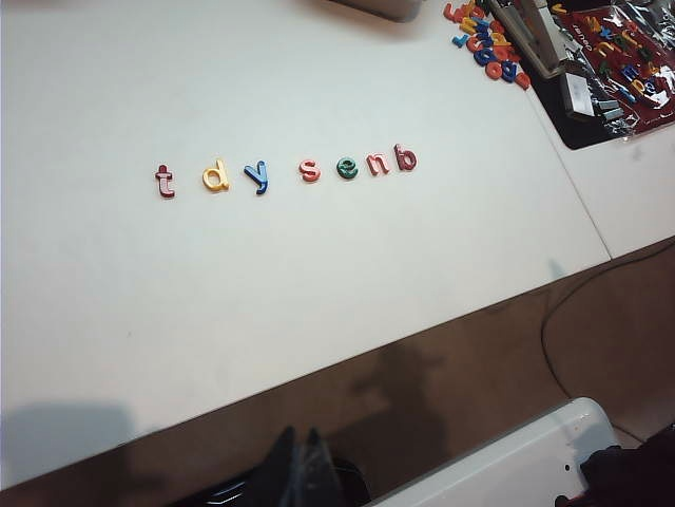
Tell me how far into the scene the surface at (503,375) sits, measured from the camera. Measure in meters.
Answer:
Looks like 1.373 meters.
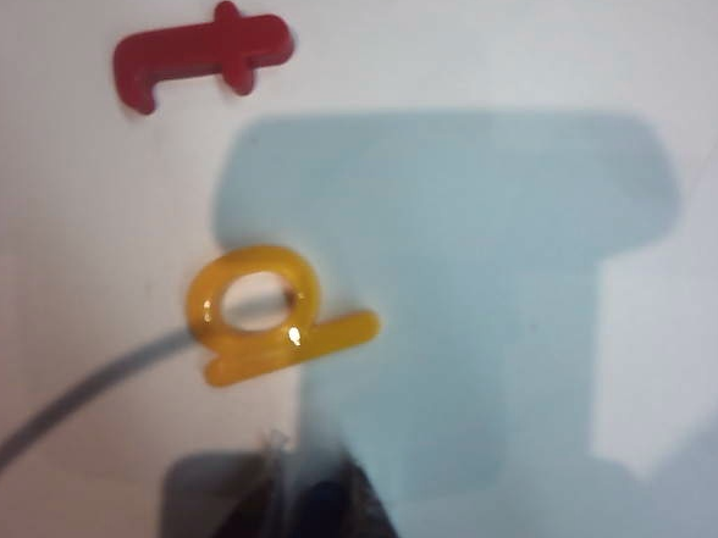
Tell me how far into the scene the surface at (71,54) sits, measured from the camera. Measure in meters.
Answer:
Looks like 0.100 meters.
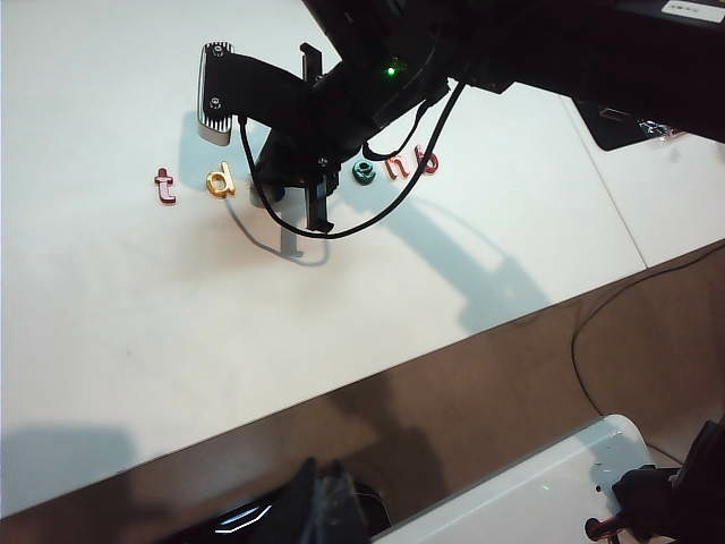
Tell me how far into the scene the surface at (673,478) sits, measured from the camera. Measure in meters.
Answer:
Looks like 0.449 meters.
